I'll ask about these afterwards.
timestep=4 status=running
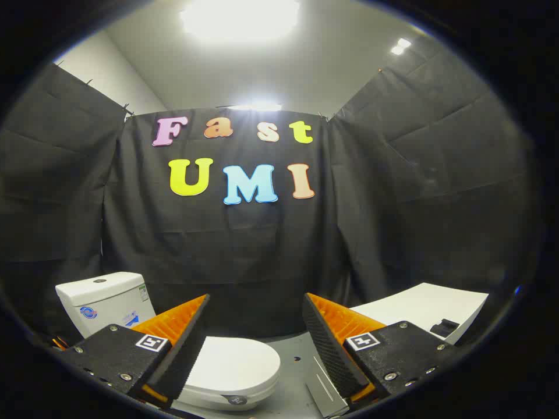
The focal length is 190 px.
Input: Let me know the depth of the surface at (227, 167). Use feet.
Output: 4.4 ft.
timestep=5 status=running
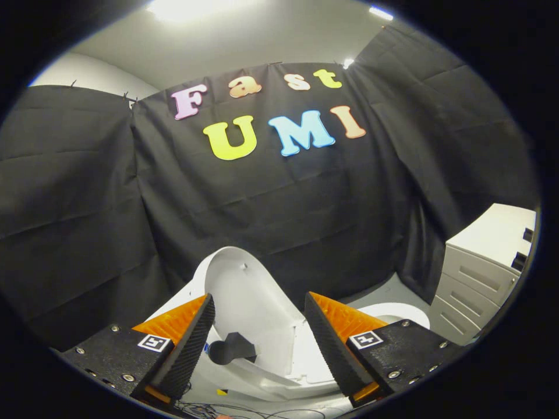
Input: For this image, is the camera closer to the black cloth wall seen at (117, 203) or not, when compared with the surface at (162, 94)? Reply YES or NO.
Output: YES.
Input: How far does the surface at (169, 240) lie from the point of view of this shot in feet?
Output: 3.2 ft.
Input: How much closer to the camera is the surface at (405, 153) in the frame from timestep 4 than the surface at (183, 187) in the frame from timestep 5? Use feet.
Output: 0.6 ft.
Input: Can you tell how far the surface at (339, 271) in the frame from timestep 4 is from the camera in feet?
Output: 4.1 ft.
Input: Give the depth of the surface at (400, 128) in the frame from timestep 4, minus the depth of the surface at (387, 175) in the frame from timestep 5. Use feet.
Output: -1.1 ft.
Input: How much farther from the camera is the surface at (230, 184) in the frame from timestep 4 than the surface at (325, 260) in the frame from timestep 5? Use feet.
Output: 0.6 ft.
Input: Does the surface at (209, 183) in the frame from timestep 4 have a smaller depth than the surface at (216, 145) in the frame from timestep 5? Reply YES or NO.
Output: NO.
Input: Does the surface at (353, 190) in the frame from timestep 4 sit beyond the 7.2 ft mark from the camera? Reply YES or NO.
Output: NO.
